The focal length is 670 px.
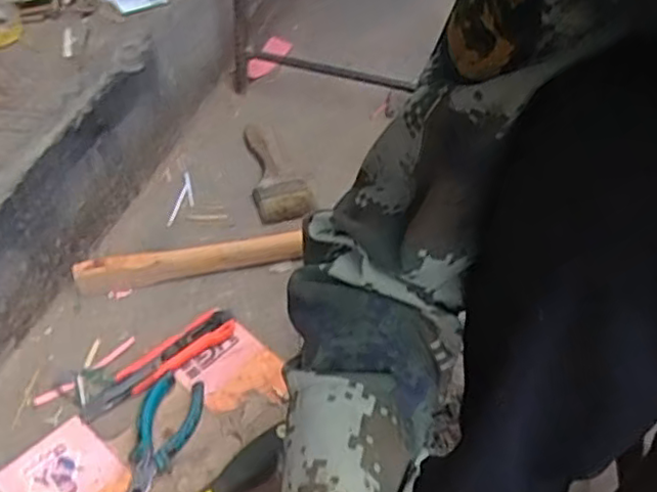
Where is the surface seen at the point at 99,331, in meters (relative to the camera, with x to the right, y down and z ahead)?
(-0.253, 0.095, 0.729)

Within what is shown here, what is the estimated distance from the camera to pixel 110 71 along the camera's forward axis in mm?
752

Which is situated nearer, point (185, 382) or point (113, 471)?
point (113, 471)

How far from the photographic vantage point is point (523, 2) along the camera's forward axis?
0.890 ft

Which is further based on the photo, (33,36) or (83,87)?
(33,36)

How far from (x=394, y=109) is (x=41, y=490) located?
0.703 metres

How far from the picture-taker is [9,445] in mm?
615

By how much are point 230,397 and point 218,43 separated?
530 mm

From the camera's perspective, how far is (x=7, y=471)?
0.593 m

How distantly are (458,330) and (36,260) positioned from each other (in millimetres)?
475

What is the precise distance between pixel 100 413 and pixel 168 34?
47.5 cm

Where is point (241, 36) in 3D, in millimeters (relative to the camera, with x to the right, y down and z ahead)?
(-125, -295, 954)

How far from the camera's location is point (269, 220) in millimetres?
840

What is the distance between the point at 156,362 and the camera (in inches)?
26.70

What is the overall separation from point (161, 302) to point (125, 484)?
21.7 cm

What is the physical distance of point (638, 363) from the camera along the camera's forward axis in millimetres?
300

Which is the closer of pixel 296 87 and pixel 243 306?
pixel 243 306

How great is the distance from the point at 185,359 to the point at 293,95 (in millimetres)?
527

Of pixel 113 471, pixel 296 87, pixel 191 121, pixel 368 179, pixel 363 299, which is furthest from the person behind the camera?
pixel 296 87

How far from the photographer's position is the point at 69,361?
703mm

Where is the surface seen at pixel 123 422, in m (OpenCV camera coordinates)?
(-0.201, 0.173, 0.645)

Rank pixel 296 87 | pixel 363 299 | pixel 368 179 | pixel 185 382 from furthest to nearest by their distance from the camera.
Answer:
pixel 296 87 > pixel 185 382 > pixel 368 179 > pixel 363 299

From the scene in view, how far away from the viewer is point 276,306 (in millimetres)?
765
